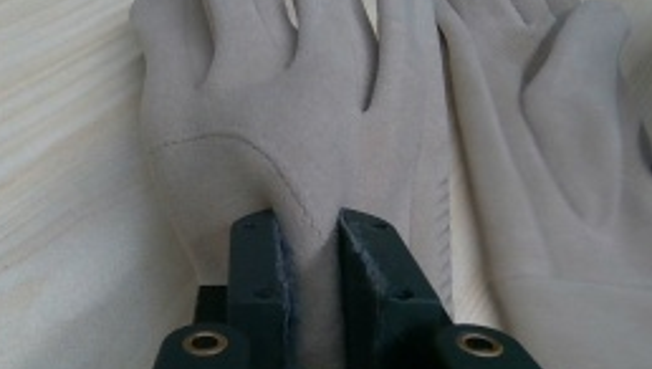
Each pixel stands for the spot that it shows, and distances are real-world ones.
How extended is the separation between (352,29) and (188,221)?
0.08 meters

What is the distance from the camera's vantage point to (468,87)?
8.79 inches

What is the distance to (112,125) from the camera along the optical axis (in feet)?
0.58

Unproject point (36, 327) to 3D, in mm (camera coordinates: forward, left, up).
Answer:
(136, 77, -38)

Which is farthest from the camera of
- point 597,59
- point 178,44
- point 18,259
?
point 597,59

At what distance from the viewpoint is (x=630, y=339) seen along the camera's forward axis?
18.6 centimetres

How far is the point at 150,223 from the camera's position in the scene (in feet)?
0.53

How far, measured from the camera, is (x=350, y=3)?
172mm

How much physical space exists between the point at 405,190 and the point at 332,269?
38 millimetres

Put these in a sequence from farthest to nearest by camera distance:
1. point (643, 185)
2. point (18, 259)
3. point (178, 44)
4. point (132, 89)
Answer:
point (643, 185), point (132, 89), point (178, 44), point (18, 259)

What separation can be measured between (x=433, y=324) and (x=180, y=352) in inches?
1.41

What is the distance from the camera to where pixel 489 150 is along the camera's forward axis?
0.21 meters

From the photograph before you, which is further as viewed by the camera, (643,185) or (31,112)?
(643,185)

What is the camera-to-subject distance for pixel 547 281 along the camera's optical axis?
19.1 centimetres

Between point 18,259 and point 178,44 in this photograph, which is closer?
point 18,259

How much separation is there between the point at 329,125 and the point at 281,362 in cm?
6.7

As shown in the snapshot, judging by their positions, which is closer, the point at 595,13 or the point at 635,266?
the point at 635,266

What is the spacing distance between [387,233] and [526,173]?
131 mm

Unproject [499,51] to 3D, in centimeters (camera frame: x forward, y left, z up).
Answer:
(24.7, -7.2, 5.6)

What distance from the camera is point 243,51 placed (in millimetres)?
153

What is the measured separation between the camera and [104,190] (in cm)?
16.3

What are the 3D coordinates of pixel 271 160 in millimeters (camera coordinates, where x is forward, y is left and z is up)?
(121, 12, 5)

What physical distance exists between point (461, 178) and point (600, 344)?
2.80 inches
